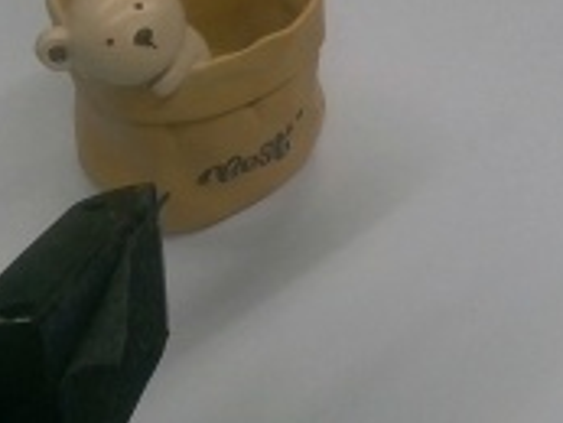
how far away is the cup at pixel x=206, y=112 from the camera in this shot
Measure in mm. Approx. 199 millimeters
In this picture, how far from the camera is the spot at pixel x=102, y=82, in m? Approx. 0.180 meters
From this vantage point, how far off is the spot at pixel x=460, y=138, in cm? Approx. 26.9 centimeters
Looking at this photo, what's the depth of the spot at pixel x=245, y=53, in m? Approx. 0.191 meters
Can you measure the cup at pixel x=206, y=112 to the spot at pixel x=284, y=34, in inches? Approx. 1.2 inches
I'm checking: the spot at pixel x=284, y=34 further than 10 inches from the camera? No
